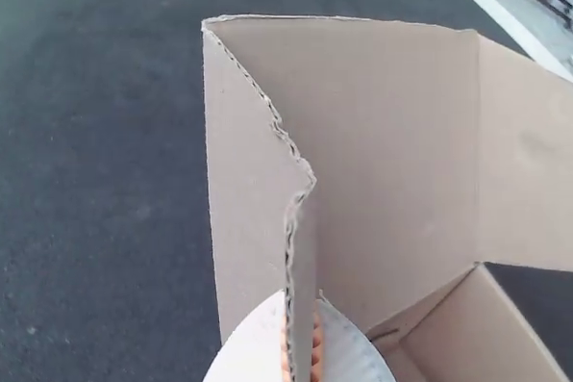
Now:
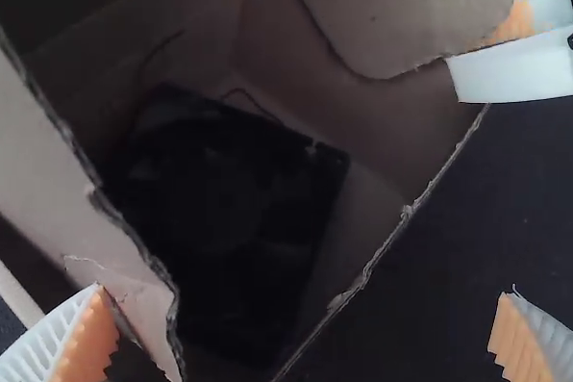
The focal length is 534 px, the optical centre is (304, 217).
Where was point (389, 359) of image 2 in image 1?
out of view
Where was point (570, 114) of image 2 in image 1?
out of view
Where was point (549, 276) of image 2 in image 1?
out of view
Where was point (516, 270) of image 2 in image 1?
out of view
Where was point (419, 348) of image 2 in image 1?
out of view
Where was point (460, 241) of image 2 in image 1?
out of view
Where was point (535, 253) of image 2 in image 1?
out of view
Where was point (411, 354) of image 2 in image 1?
out of view
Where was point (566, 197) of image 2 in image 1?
out of view
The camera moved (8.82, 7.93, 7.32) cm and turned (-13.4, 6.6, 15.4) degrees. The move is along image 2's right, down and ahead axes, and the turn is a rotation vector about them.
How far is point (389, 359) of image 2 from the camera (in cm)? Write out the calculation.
Same point in image 1: out of view, so can't triangulate
Estimated depth ≈ 22.0 cm
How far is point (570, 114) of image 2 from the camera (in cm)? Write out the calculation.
Same point in image 1: out of view, so can't triangulate
Estimated depth ≈ 34.0 cm
